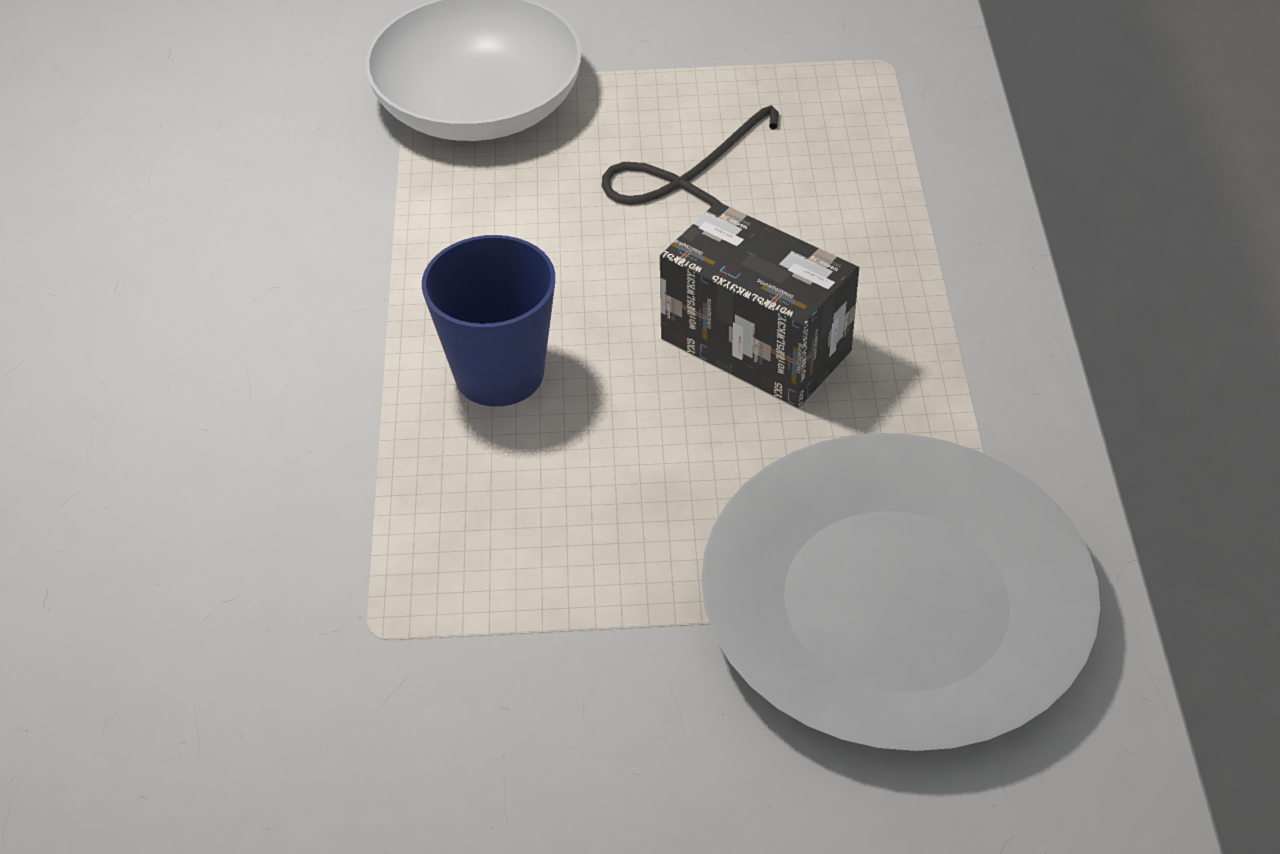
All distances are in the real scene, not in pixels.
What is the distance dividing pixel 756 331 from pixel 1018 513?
20.6cm

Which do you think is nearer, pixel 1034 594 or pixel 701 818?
pixel 701 818

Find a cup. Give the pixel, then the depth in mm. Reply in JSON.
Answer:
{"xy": [490, 296], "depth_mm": 1221}

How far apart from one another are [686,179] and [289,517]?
0.41 metres

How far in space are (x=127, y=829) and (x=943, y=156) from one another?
774 mm

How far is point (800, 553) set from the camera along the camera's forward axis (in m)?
1.11

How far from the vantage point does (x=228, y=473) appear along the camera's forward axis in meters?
1.18

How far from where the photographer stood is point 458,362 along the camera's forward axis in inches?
46.42

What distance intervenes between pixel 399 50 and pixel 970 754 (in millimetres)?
748

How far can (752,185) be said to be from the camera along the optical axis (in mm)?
1357

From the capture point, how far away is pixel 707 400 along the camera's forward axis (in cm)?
120.9

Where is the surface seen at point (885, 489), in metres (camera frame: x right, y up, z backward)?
(0.157, -0.040, -1.142)

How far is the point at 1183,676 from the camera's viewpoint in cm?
179.0

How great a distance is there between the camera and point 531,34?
4.769 ft

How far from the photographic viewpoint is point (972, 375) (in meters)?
1.22

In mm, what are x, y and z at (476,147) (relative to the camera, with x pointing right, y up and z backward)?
(-127, 218, -1394)

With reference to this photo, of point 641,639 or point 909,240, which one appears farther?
point 909,240

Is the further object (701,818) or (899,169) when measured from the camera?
(899,169)
